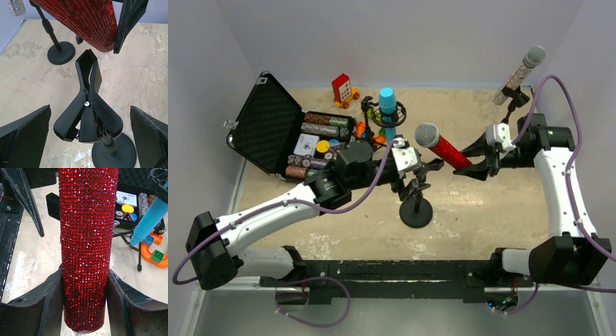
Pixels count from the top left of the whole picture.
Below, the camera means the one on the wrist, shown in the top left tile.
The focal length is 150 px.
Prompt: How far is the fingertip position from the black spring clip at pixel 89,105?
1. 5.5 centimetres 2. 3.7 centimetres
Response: 2. 3.7 centimetres

